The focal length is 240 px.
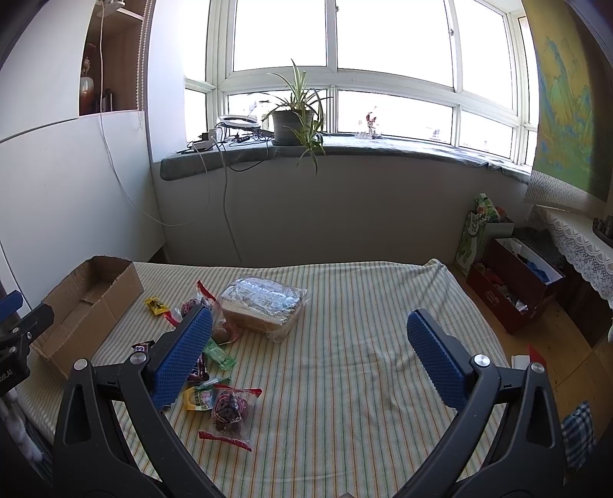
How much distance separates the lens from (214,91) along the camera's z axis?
1160 millimetres

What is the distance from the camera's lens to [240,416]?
17.5cm

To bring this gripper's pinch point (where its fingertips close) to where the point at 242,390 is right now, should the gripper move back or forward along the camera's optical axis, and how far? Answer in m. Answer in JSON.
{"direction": "forward", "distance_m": 0.079}

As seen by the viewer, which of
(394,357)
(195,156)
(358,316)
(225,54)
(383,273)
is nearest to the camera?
(394,357)

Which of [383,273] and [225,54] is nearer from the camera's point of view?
[383,273]

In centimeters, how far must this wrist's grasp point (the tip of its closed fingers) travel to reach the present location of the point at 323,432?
16.2

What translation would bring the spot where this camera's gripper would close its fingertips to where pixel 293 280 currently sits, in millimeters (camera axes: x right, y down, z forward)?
(-27, 30, 283)

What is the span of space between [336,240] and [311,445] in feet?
2.218

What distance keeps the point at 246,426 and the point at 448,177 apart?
2.872ft

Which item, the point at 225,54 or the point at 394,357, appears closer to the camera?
the point at 394,357

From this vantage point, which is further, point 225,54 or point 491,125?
point 491,125

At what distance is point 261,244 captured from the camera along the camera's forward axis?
2.641ft

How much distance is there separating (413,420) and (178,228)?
0.885 metres

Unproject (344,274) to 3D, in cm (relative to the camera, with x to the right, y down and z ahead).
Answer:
(6.5, 5.7, 41.8)

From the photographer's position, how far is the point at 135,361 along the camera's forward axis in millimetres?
57

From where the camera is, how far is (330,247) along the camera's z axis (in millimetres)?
817

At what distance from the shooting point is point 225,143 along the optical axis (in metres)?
0.776

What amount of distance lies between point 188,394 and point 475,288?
90.6 cm

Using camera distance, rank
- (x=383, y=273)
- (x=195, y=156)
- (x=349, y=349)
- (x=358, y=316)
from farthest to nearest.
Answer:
1. (x=195, y=156)
2. (x=383, y=273)
3. (x=358, y=316)
4. (x=349, y=349)

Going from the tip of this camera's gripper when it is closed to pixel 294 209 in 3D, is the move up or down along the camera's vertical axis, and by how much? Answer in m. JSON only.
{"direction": "up", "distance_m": 0.142}

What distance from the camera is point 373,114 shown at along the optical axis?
4.132ft

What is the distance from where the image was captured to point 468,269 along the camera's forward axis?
76.6 centimetres

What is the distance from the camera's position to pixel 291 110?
2.083ft

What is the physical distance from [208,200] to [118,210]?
1.029 feet

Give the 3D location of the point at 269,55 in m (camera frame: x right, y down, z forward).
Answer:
(-0.235, -1.158, 1.114)

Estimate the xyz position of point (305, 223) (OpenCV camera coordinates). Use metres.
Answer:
(-0.006, -0.061, 0.775)

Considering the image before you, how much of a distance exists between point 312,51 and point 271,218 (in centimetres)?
115.7
